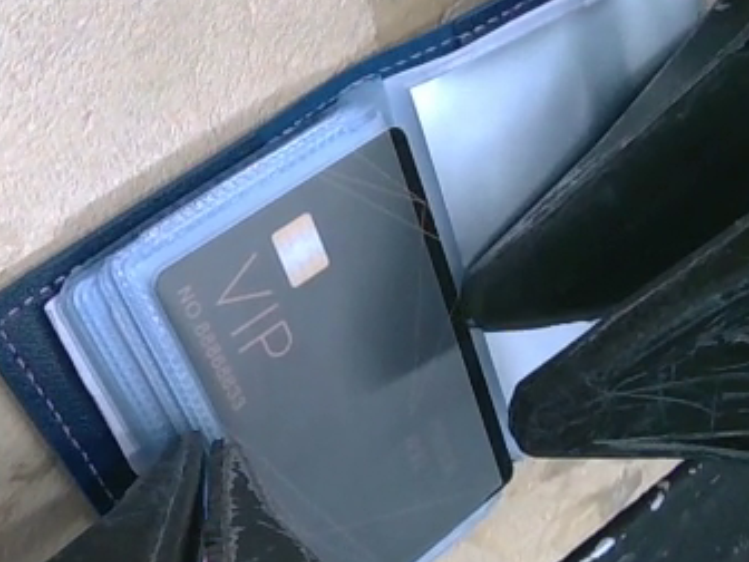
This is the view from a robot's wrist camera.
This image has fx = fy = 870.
Is the dark card positioned more than 0.9cm off the gripper's forward line of sight? Format: JSON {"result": true}
Which direction, right or left, would a robot push the dark card to get it to the card holder at x=18, y=337? Format: JSON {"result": "left"}
Does pushing the gripper 1.1cm ahead make its fingertips overshoot the dark card? Format: JSON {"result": false}
